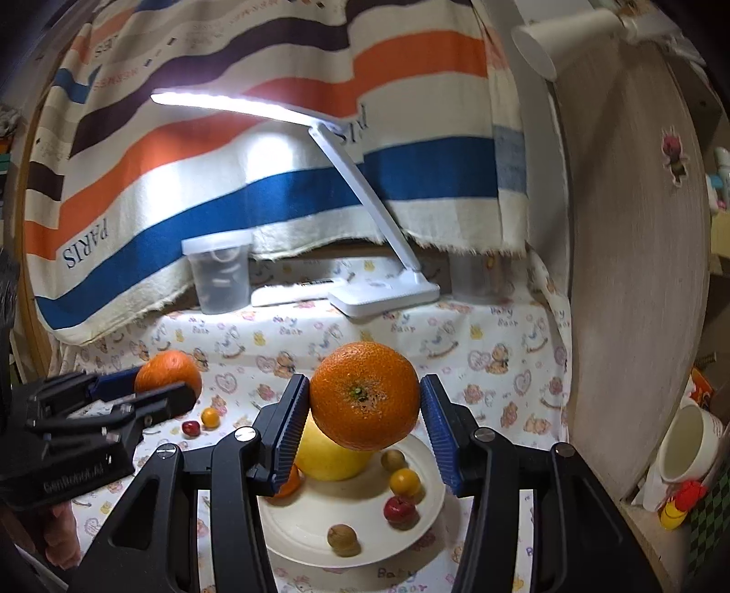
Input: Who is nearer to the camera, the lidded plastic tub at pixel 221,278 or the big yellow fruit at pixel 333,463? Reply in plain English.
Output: Out of the lidded plastic tub at pixel 221,278 and the big yellow fruit at pixel 333,463, closest to the camera is the big yellow fruit.
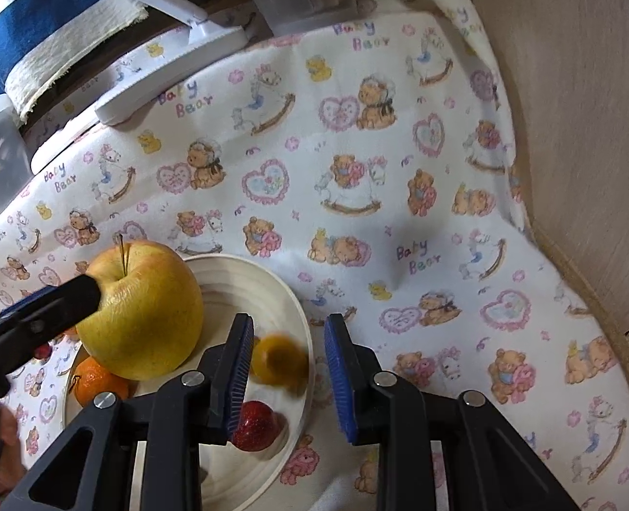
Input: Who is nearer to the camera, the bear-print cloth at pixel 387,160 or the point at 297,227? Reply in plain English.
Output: Out of the bear-print cloth at pixel 387,160 and the point at 297,227, closest to the camera is the bear-print cloth at pixel 387,160.
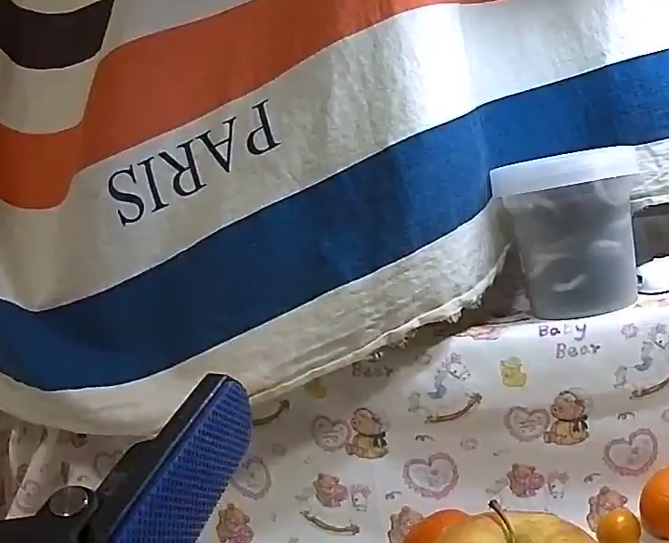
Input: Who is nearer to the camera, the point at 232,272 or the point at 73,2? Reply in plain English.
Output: Out of the point at 232,272 and the point at 73,2, closest to the camera is the point at 232,272.
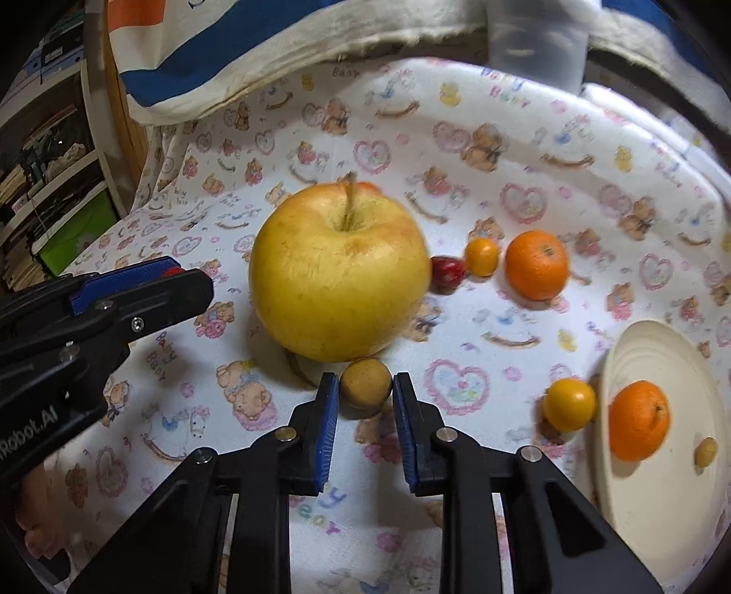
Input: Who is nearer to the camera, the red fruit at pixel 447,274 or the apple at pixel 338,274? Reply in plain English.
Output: Out of the red fruit at pixel 447,274 and the apple at pixel 338,274, closest to the camera is the apple.
